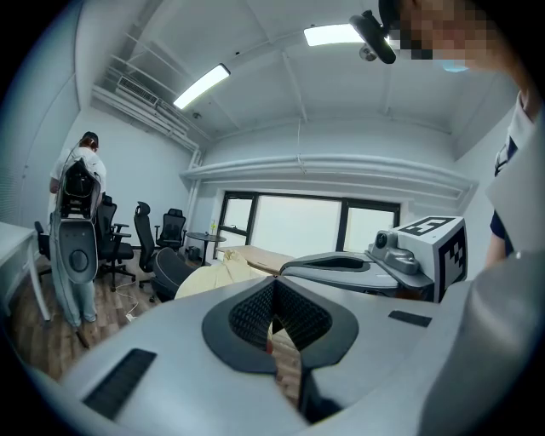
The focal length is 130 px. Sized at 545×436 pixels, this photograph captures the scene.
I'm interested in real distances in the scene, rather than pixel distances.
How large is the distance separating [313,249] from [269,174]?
163.3 centimetres

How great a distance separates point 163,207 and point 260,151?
9.184 feet

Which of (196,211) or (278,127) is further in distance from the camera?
(196,211)

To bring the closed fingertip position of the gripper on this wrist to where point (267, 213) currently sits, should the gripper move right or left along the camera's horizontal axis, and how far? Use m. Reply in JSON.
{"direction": "left", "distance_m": 0.149}

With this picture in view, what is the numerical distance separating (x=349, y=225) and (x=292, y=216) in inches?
42.00

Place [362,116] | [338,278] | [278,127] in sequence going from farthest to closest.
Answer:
[278,127] > [362,116] > [338,278]

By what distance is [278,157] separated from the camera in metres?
1.759

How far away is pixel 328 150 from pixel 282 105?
1.321 metres

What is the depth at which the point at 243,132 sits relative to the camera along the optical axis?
9.303 feet

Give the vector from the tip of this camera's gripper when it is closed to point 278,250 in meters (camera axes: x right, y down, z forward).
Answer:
(0.082, 0.643, 2.406)

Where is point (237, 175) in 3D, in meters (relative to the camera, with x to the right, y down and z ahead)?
(-0.808, -0.875, 2.669)

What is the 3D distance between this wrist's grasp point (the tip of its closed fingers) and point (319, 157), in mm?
1740

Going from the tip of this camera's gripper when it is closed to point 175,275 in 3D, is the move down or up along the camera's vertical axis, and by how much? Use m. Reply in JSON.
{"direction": "down", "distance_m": 0.067}

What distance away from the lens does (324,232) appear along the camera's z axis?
86.96 inches

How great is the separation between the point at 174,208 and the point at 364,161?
4174mm

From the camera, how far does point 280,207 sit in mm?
2650

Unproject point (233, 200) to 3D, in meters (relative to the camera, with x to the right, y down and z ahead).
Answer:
(-1.037, -0.397, 3.188)

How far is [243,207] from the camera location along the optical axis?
9.923 feet

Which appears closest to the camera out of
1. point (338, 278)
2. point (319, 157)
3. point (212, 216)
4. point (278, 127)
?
point (338, 278)

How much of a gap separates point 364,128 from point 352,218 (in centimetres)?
170.0

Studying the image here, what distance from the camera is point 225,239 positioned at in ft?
8.721

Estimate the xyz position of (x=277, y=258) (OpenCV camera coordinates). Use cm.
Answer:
(4.1, 62.4, 183.4)

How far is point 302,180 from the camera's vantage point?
85.22 inches

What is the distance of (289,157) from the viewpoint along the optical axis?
166.2 centimetres

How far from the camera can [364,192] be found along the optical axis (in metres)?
1.834

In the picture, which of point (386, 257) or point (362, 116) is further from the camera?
point (362, 116)
